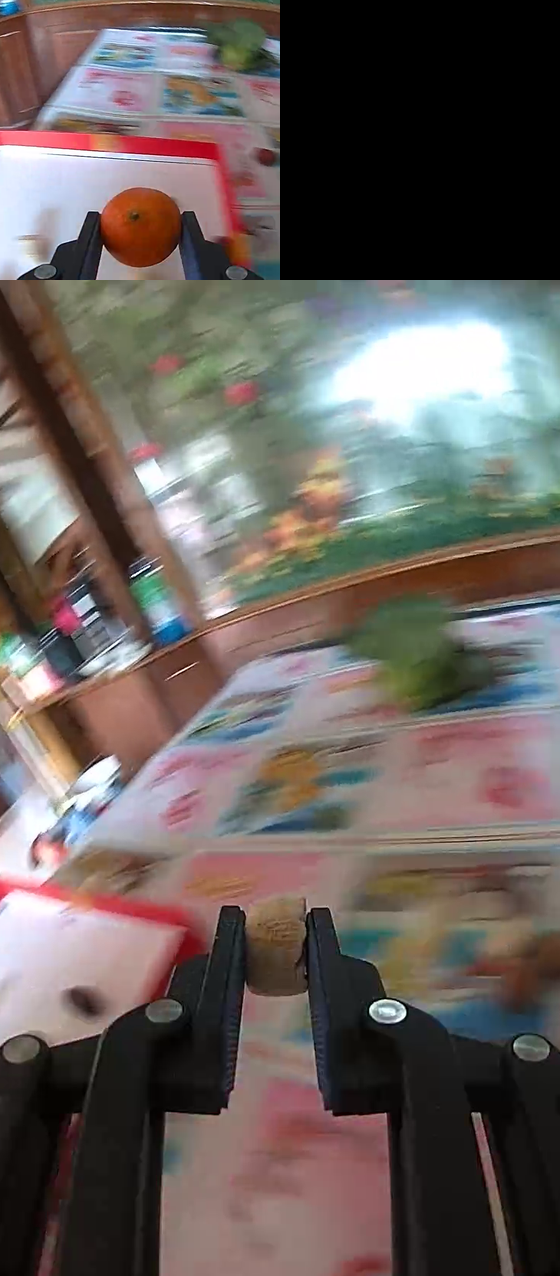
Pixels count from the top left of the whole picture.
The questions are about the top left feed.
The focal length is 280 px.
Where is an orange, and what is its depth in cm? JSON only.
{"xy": [140, 227], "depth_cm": 10.1}
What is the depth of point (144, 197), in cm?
10.9
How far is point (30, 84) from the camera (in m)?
1.474
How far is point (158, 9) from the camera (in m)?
1.201
